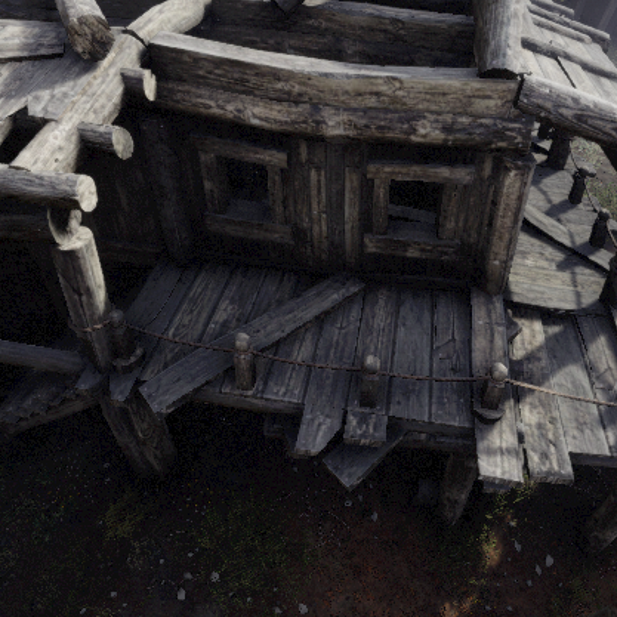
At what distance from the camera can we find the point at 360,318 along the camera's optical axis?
6.77m

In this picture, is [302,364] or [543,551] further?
[543,551]

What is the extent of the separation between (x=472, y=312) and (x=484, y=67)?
10.6 ft

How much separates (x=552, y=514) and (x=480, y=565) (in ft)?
5.03

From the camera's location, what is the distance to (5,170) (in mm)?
4414

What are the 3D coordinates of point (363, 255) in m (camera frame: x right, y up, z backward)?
(0.85, 0.80, -7.05)

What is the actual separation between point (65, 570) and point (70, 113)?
618 cm

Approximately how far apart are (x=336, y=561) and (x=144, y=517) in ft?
10.0

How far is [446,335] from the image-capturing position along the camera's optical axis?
6.59 m

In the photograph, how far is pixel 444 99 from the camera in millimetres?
5373

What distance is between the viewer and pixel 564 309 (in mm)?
7007

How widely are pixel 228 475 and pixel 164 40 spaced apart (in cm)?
638

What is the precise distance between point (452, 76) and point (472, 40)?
2204 millimetres

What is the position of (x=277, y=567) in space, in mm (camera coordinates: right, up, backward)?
(-410, -3666, -6845)

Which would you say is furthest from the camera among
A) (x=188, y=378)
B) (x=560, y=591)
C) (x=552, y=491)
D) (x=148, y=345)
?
(x=552, y=491)

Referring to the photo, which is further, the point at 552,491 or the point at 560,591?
the point at 552,491

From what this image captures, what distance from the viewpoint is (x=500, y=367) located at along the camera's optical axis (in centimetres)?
527

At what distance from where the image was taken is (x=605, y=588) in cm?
694

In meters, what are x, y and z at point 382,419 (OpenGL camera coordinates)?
(0.92, -1.34, -5.71)

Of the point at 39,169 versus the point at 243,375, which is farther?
the point at 243,375

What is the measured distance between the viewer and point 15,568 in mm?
7095

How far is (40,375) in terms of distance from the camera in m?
7.57

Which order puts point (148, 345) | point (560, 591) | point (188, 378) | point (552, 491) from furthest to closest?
point (552, 491) → point (560, 591) → point (148, 345) → point (188, 378)
